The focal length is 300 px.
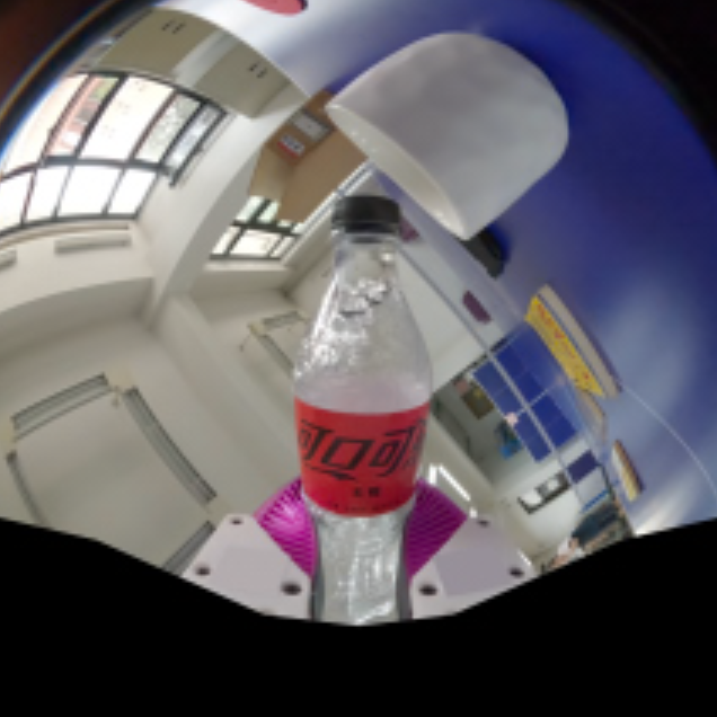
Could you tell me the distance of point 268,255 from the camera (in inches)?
214.46

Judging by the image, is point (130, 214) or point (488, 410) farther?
point (488, 410)

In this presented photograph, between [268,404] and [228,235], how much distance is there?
9.161 ft

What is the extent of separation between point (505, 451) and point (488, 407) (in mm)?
1475

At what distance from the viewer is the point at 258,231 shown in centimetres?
455.1

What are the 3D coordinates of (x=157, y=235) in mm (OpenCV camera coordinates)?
(-2418, -1480, 2694)

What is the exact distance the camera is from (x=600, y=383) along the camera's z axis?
30.2cm

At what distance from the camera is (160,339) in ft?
10.395

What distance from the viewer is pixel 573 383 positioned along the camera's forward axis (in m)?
0.557

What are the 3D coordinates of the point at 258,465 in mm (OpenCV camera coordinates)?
(-1165, 1244, 3167)

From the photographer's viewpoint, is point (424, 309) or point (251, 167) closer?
point (251, 167)

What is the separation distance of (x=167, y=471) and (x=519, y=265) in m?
3.094

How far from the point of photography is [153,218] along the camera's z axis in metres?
2.871

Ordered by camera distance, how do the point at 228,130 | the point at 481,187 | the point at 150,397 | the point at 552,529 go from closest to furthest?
the point at 481,187
the point at 228,130
the point at 150,397
the point at 552,529

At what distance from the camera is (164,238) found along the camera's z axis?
104.98 inches

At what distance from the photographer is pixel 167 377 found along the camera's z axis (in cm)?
298.9

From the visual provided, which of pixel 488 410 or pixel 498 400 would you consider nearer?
pixel 498 400

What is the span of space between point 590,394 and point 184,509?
303.7 centimetres

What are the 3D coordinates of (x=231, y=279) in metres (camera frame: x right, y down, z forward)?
(-2.124, -1.331, 4.517)

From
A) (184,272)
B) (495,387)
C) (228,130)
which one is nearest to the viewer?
(228,130)

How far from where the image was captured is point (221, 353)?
3.097 meters

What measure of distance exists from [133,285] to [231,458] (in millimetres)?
2341

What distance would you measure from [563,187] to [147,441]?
325.9 centimetres
